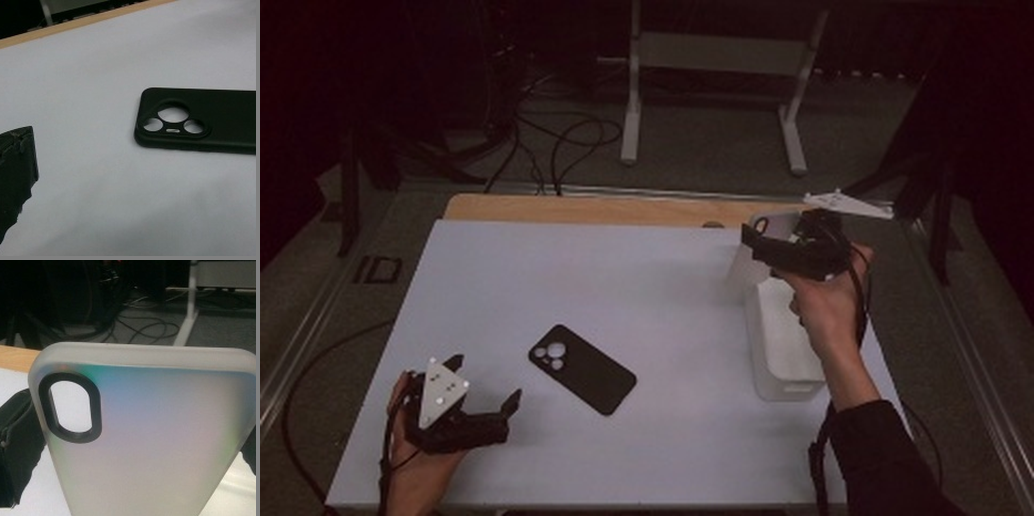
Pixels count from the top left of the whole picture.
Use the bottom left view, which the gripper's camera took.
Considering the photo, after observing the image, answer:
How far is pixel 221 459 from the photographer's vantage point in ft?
0.280

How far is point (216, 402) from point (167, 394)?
0.014 m

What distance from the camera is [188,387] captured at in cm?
6.7

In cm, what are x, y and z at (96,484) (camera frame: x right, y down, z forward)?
(-1.2, 3.8, 9.5)

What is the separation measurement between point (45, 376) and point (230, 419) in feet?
0.183

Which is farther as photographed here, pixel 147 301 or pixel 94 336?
pixel 147 301

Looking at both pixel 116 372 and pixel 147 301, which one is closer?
pixel 116 372

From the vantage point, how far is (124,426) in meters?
0.076

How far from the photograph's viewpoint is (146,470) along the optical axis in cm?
8.9

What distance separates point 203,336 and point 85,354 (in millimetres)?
1647

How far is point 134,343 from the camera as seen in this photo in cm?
162.7

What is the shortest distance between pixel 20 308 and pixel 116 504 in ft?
5.207

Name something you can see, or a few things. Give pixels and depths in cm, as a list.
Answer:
- frosted translucent phone case (151, 437): 7.9 cm

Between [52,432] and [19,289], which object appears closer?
[52,432]

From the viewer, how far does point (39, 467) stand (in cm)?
33.1

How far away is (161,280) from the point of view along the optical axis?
1570 millimetres

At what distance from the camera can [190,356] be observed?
0.065 metres

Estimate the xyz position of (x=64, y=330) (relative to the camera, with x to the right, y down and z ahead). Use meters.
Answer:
(-0.435, -0.396, 1.632)
